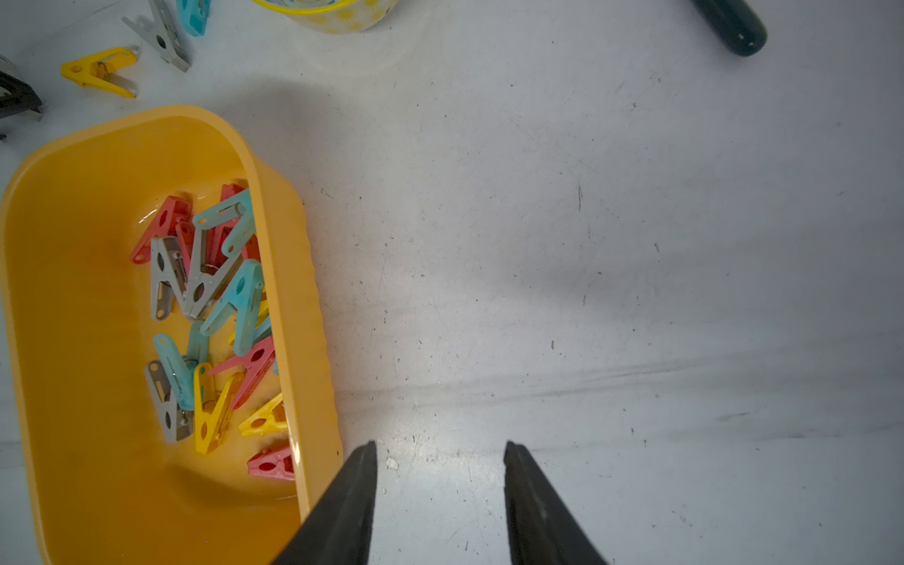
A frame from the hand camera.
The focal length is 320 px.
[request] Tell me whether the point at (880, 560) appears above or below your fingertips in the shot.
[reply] below
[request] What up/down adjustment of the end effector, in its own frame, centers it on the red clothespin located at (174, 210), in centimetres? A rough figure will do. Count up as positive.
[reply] 3
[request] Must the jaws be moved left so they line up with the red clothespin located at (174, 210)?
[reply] yes
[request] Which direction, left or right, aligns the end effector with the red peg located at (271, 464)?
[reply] left
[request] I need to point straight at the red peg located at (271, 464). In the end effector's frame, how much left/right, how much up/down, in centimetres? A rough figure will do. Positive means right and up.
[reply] [-12, -11]
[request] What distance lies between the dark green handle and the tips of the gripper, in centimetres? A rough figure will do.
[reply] 26
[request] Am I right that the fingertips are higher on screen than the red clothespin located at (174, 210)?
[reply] no
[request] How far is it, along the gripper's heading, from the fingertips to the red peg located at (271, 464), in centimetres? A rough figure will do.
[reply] 8
